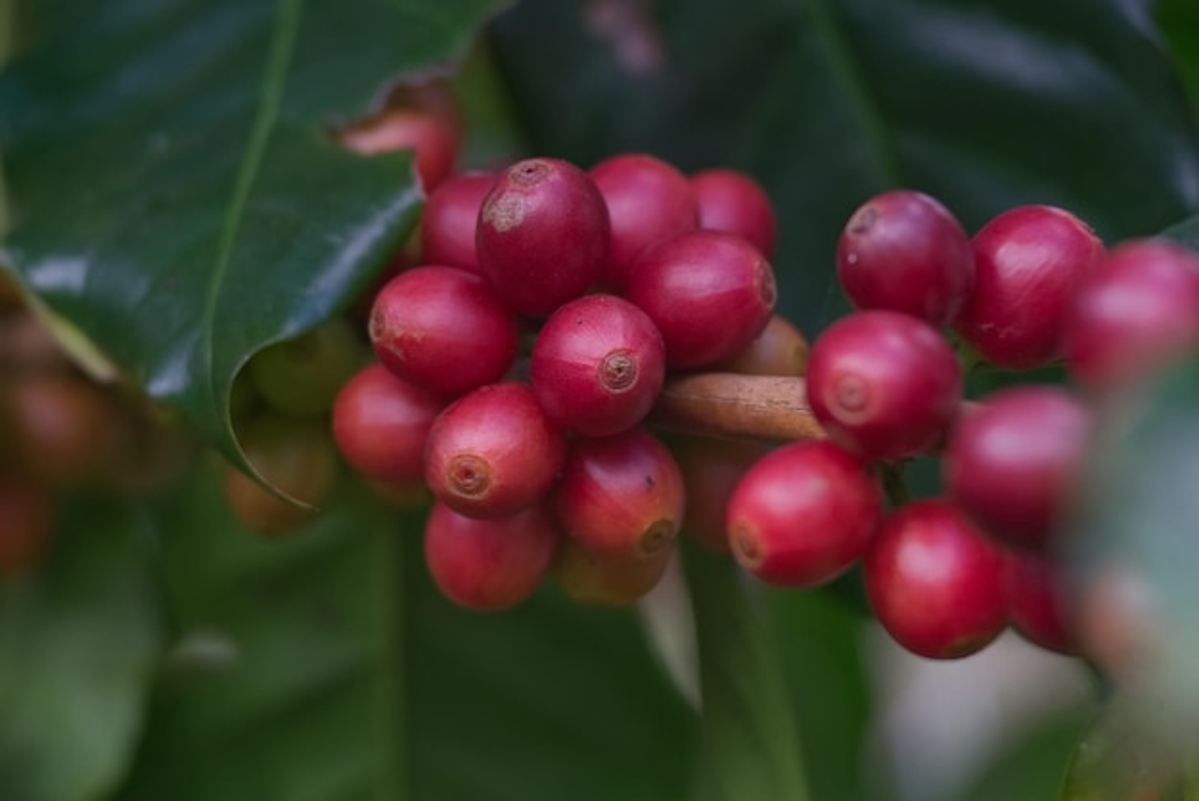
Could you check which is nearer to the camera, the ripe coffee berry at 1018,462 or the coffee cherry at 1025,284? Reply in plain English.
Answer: The ripe coffee berry, it seems.
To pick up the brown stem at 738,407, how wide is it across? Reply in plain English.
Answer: That'd be about 6 mm.
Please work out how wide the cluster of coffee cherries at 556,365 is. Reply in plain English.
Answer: The cluster of coffee cherries at 556,365: about 41 mm.
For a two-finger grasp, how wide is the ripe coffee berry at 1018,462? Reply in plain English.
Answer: It measures about 13 mm.
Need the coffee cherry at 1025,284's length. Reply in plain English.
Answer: Looks like 16 mm.
